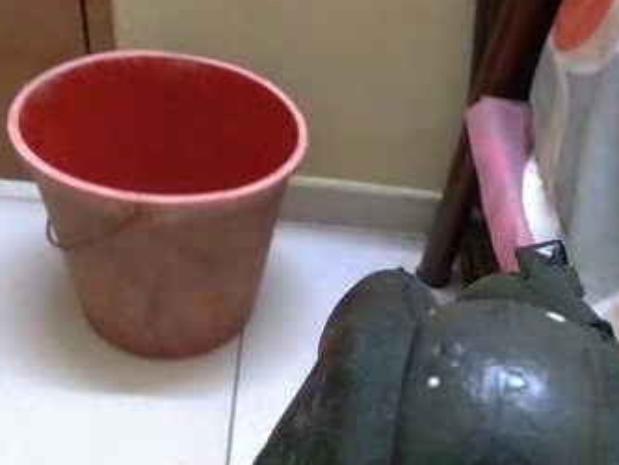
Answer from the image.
Q: please estimate depth for the surface at column 77, row 101
[millimetres] Tell me briefly.
A: Close to 911mm.
Q: How do the surface at column 39, row 43 and the surface at column 523, row 36 compare, which is closer to the camera? Answer in a sentence.
A: The surface at column 523, row 36 is nearer the lens.
Q: Judging from the image, how far is the surface at column 480, row 155 from the surface at column 4, row 425 (millimetres)? Answer in a sentence.
A: My estimate is 600mm.
Q: Guess how far the surface at column 106, row 276 is from the lens. [millimetres] Answer in a sentence.
A: The surface at column 106, row 276 sits about 861mm away.
Q: depth of the surface at column 465, row 239
[millimetres] Answer in a sentence.
A: It's 1010mm away.
